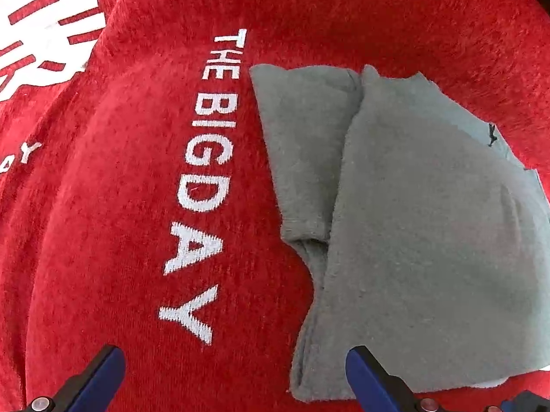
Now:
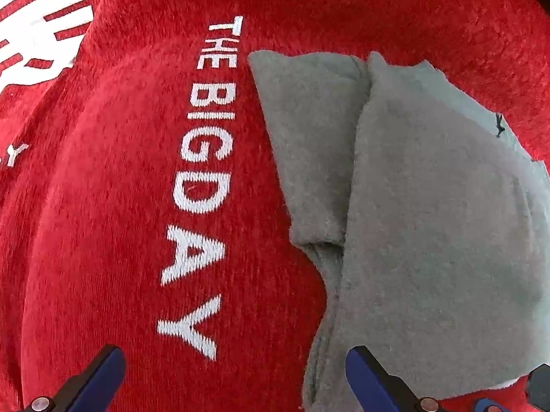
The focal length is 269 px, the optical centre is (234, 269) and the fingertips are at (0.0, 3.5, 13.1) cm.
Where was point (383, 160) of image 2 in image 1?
[369, 167]
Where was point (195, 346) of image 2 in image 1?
[193, 331]
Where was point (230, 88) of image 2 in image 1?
[232, 98]
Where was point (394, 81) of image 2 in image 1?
[386, 93]
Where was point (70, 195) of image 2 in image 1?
[82, 192]
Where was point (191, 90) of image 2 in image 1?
[196, 99]
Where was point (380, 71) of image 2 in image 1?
[373, 83]
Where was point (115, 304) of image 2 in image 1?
[121, 292]
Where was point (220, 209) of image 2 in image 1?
[219, 209]
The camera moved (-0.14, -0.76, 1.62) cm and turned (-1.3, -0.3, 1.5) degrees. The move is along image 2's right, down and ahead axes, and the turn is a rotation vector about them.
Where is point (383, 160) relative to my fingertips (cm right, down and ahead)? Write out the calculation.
Same point in image 1: (369, 167)
Lens distortion: too large to triangulate
Depth ≈ 14.0 cm
Right of the camera ≈ 9.3 cm
Down from the camera ≈ -6.9 cm
From the fingertips = (right, down, depth) − fingertips = (9.3, -6.9, 14.0) − (0.0, 3.5, 13.1) = (9.3, -10.4, 0.9) cm
Would closing now pinch that exact spot? no
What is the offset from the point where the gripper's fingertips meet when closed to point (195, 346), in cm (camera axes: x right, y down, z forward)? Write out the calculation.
Same point in image 1: (193, 331)
Lens distortion: small
Corrected for the turn = (193, 331) rotated by (1.3, 0.3, -1.5) degrees = (196, 326)
Shift in y = 326 − 346 = -20 px
Pixels from centre = 326 − 269 = 57 px
Depth = (focal length × move down − pixels from centre × move ahead) / shift = (269 × (-0.76) − 57 × 1.62) / (-20) = (-204.44 − 92.34) / (-20) = -296.78 / (-20) = 14.8 cm
Right of the camera ≈ -2.2 cm
Down from the camera ≈ 4.4 cm
From the fingertips = (right, down, depth) − fingertips = (-2.2, 4.4, 14.8) − (0.0, 3.5, 13.1) = (-2.2, 0.9, 1.7) cm
Would closing now pinch that exact spot? maybe
